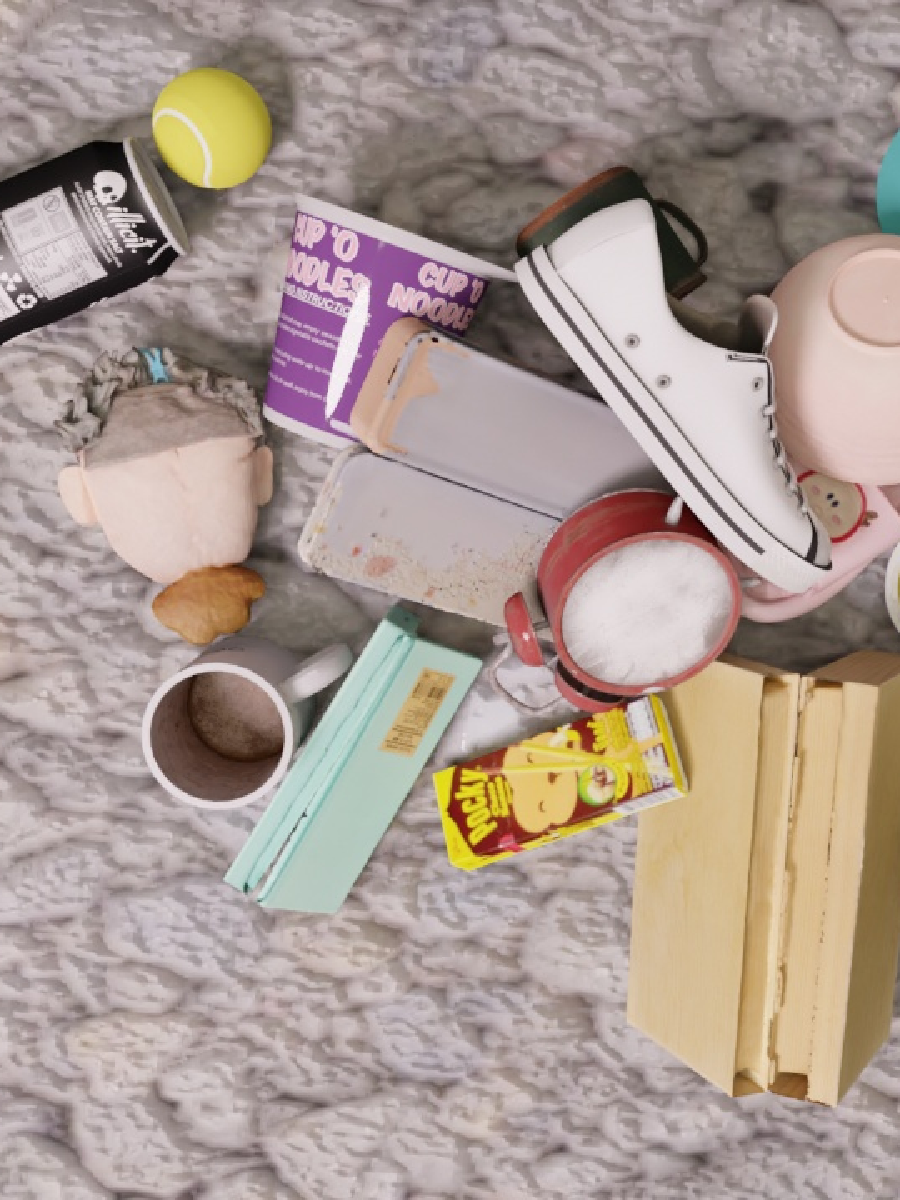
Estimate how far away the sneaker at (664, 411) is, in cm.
82.1
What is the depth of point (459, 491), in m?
0.849
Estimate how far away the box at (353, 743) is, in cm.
91.2
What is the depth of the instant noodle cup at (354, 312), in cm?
86.0
